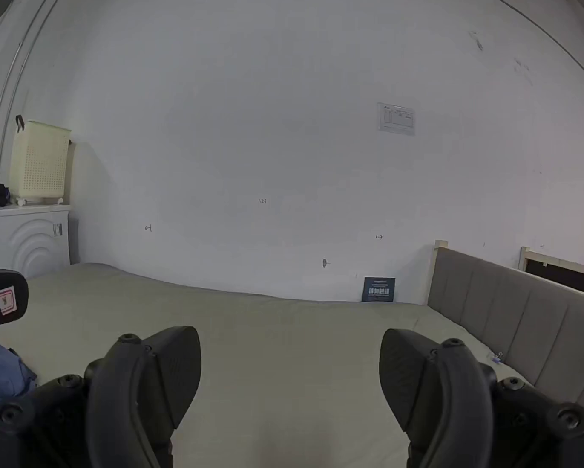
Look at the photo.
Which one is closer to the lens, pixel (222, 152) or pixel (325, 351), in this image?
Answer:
pixel (325, 351)
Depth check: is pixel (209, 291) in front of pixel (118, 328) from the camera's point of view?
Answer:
No
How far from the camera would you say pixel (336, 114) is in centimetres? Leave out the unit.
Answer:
111.8
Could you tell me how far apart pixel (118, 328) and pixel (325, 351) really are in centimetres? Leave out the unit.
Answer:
68.5
